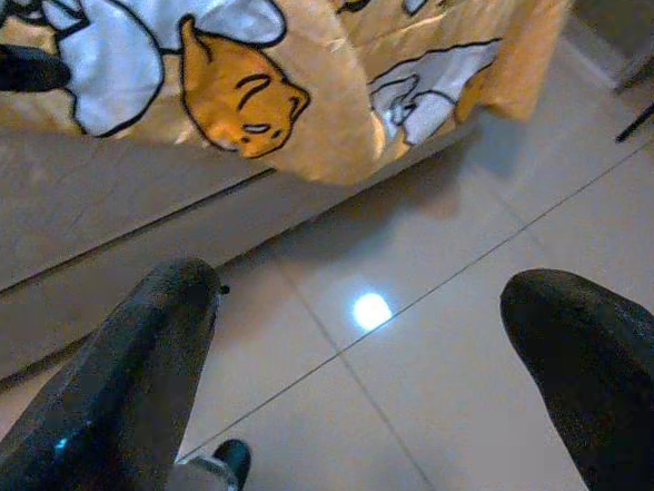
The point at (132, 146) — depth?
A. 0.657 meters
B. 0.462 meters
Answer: B.
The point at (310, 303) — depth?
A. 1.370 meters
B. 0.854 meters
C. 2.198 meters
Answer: B.
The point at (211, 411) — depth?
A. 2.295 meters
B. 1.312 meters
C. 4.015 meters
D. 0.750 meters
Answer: D.
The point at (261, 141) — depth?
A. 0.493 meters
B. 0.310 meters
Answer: A.
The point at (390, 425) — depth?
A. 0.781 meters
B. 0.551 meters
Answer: A.
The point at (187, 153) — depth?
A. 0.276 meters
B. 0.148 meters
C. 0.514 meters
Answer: C.
